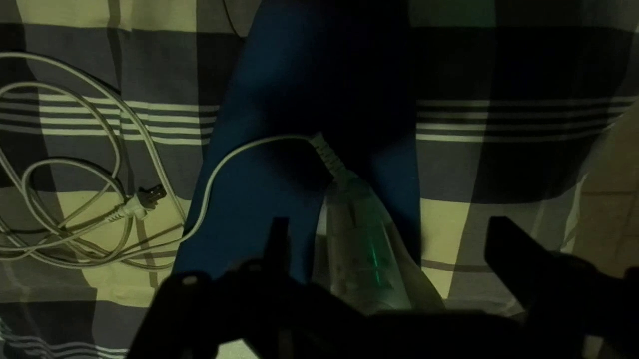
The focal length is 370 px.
Depth reading at the spot at (x=236, y=87) in centimetres?
Roughly 31.2 cm.
What depth does the camera see the spot at (x=603, y=262) at in centimetres?
That's 120.8 cm.
Does the spot at (x=571, y=112) or the spot at (x=162, y=228) sit farther from the camera?
My answer is the spot at (x=162, y=228).
Measure how far the spot at (x=571, y=112) and the spot at (x=85, y=208) are from each other. Answer in centimetres.
Somewhere around 47.5 cm.
